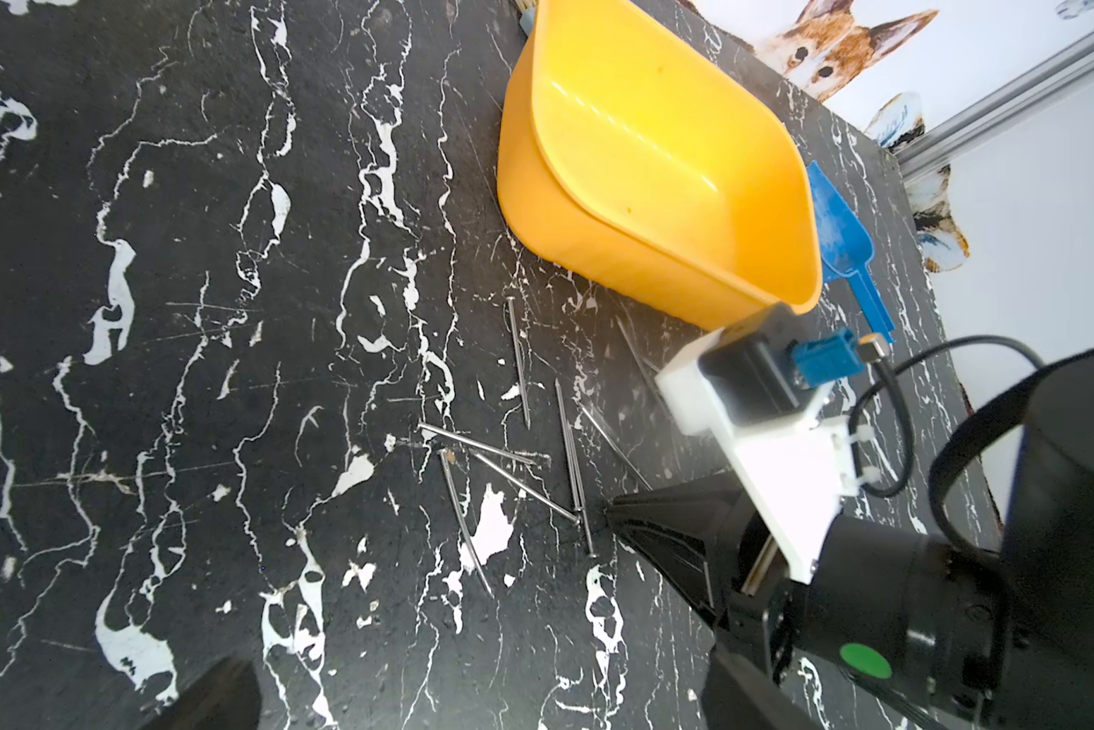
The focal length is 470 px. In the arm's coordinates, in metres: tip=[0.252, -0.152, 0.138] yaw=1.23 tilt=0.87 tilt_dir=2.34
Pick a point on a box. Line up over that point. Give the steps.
Box: at (657, 161)
Spot straight below the gripper: (345, 618)
Gap right in the picture ≈ 0.217 m
Gap up in the picture ≈ 0.305 m
Picture right, in the arm's axes = (cos(yaw), sin(yaw)) = (cos(1.23), sin(1.23)) = (0.334, 0.942)
Picture up, in the arm's axes = (-sin(yaw), cos(yaw)) = (-0.942, 0.334)
Move = gap right · picture right + gap up · picture up = 0.217 · (0.334, 0.942) + 0.305 · (-0.942, 0.334) = (-0.215, 0.306) m
Goal = tip + move = (0.252, -0.152) + (-0.215, 0.306) = (0.037, 0.154) m
Distance to move = √((-0.215)² + 0.306²) = 0.374 m
Lined up already (within 0.02 m)? 0.374 ≥ 0.02, so no
